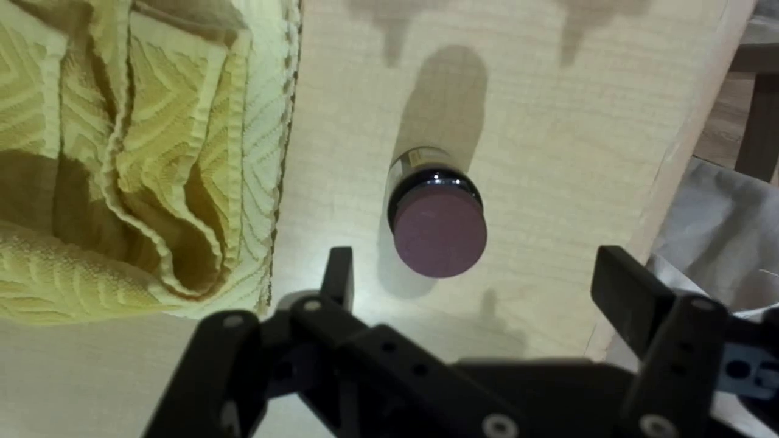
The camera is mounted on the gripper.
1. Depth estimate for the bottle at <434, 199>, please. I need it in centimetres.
About 18.2 centimetres.
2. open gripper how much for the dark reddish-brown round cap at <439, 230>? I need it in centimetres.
Close to 3.8 centimetres.
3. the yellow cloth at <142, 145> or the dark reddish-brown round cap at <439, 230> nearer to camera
Looks like the dark reddish-brown round cap.
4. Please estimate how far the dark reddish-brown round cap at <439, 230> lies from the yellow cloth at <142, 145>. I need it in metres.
About 0.157 metres, straight-line.
